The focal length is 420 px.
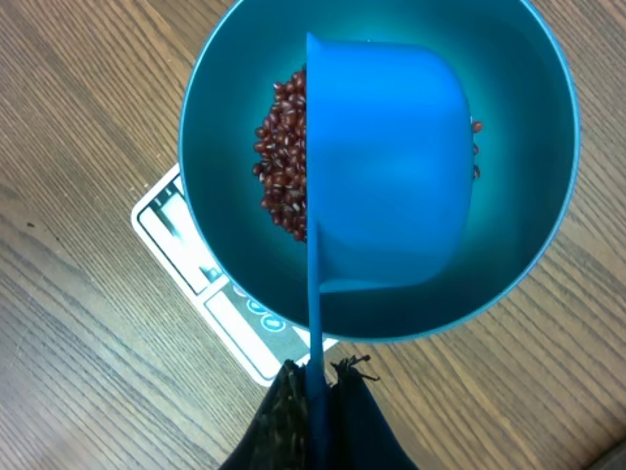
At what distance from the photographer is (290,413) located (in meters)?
0.07

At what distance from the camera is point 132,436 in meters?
0.32

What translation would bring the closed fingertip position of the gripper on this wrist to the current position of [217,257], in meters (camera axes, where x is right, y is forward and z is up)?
(-0.046, 0.095, 0.024)

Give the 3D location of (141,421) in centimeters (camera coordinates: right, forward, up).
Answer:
(-12.6, 31.6, -13.7)

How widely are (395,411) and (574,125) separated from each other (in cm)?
21.1

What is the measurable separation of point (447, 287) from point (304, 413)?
0.15 meters

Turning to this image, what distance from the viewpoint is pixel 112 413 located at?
1.048ft

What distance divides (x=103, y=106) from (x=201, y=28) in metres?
0.09

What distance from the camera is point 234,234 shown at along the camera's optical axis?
211mm

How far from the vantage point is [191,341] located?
30.6 cm

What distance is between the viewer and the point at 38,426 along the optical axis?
13.00 inches

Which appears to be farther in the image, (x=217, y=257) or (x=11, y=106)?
(x=11, y=106)

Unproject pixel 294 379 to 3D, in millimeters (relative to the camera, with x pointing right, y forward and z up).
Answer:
(-3, 80, -27)

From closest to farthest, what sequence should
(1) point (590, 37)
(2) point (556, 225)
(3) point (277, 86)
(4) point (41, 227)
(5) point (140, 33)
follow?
(2) point (556, 225) < (3) point (277, 86) < (1) point (590, 37) < (5) point (140, 33) < (4) point (41, 227)

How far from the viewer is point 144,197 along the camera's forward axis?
0.943ft

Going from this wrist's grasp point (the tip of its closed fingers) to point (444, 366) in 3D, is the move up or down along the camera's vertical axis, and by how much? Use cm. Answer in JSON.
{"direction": "down", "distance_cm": 5.3}

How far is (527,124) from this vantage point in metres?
0.19

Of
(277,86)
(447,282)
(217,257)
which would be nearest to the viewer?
(217,257)

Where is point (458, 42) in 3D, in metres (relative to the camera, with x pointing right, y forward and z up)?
(0.073, 0.208, 0.097)

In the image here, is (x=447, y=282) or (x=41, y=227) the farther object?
(x=41, y=227)

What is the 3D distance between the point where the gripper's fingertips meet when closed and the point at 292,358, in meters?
0.19

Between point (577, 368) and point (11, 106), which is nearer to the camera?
point (577, 368)

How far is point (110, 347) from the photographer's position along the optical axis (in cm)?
31.6

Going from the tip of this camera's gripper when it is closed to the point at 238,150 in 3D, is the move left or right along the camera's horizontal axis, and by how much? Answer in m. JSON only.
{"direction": "left", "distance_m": 0.044}

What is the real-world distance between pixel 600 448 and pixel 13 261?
43.2cm

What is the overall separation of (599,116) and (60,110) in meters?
0.36

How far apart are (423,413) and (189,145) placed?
0.23 metres
